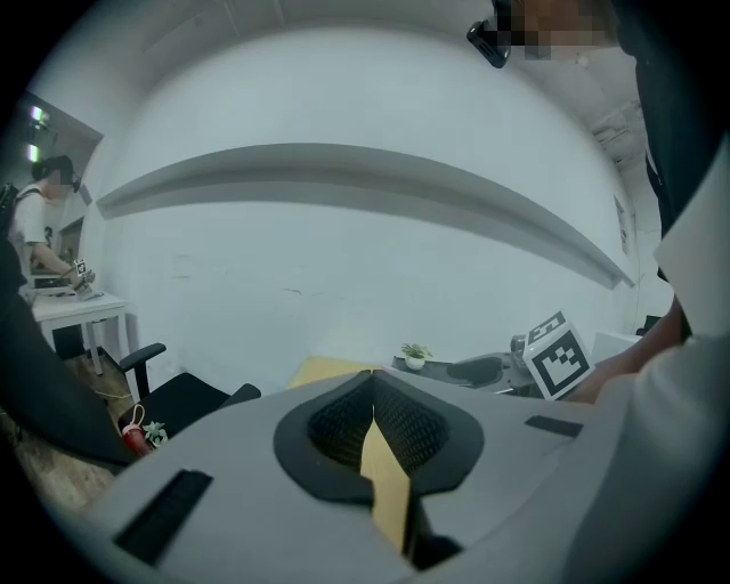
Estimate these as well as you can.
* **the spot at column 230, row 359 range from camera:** 614 mm.
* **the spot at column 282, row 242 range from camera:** 612 mm.
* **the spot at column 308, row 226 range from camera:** 617 mm.
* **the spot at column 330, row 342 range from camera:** 640 mm.
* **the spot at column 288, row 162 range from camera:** 552 mm.
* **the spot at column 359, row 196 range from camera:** 626 mm.
